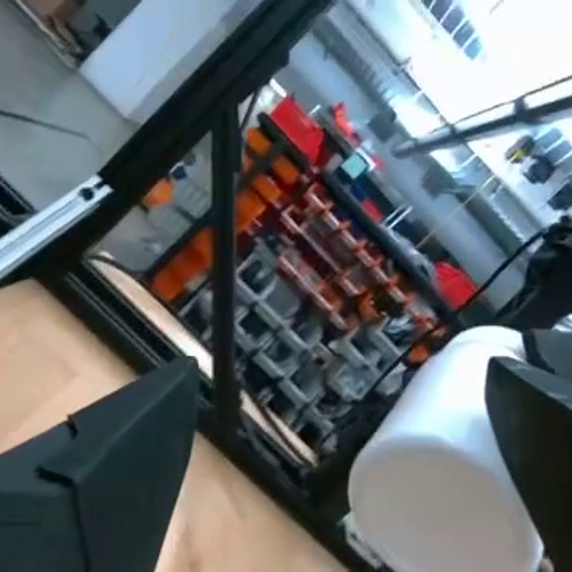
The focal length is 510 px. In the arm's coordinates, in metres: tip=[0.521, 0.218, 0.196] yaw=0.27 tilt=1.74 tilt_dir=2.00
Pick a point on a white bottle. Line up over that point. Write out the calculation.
White bottle: pixel (439, 463)
Spot straight below the gripper: below the image
Gap right in the image ≈ 0.033 m
Gap up in the image ≈ 0.007 m
Image right, in the arm's axes = (cos(yaw), sin(yaw)) = (cos(0.27), sin(0.27)) = (0.964, 0.267)
Image up, in the arm's axes = (-sin(yaw), cos(yaw)) = (-0.267, 0.964)
Move = gap right · image right + gap up · image up = 0.033 · (0.964, 0.267) + 0.007 · (-0.267, 0.964) = (0.030, 0.016) m
Target = tip + move = (0.521, 0.218) + (0.030, 0.016) = (0.551, 0.234) m
Distance to move = √(0.030² + 0.016²) = 0.034 m
Lined up to begin with (within 0.02 m)? 0.034 ≥ 0.02, so no
